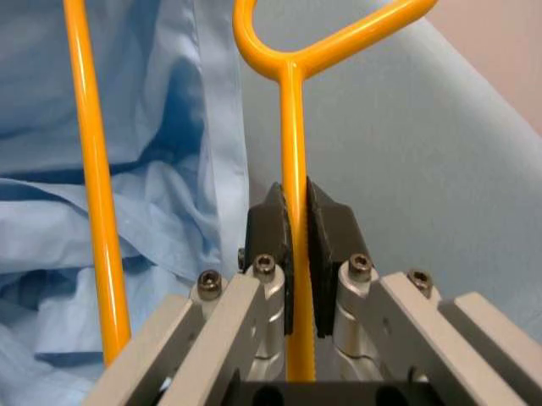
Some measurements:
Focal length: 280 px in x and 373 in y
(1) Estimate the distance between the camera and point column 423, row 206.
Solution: 19.5 inches
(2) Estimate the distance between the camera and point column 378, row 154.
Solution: 20.1 inches
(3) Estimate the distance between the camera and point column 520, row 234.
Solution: 17.5 inches
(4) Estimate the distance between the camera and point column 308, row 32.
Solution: 20.6 inches
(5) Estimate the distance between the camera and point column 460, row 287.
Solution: 19.4 inches
